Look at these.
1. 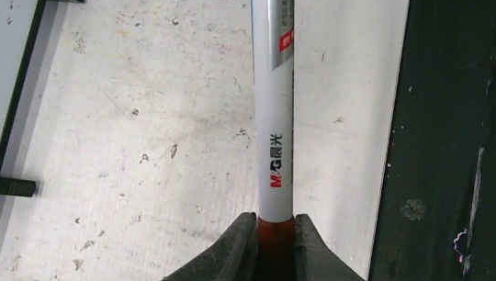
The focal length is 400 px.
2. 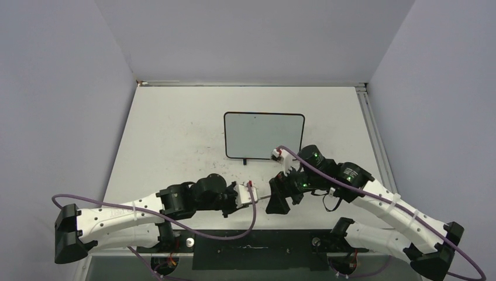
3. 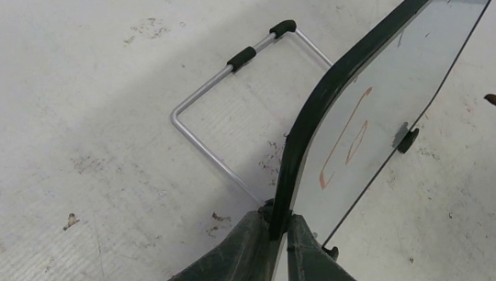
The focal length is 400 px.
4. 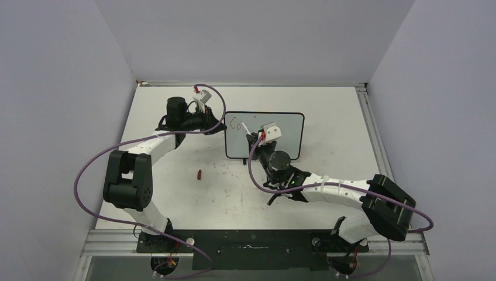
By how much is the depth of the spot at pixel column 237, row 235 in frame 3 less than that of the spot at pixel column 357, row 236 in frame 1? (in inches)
6.1
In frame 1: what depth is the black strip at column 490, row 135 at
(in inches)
10.3
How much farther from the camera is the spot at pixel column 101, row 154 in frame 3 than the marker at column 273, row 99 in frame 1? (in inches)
7.0
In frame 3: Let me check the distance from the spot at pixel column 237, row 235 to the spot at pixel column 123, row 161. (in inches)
7.3
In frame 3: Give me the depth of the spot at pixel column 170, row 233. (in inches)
10.7
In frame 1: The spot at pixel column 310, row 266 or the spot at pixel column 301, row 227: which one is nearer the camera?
spot at pixel column 310, row 266
